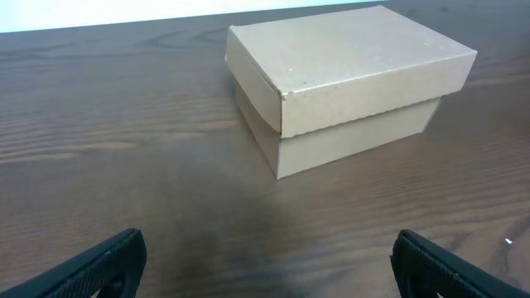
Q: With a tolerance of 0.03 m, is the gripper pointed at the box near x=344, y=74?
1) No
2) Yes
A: 1) No
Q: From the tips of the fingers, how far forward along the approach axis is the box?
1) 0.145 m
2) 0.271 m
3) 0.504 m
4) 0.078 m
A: 1) 0.145 m
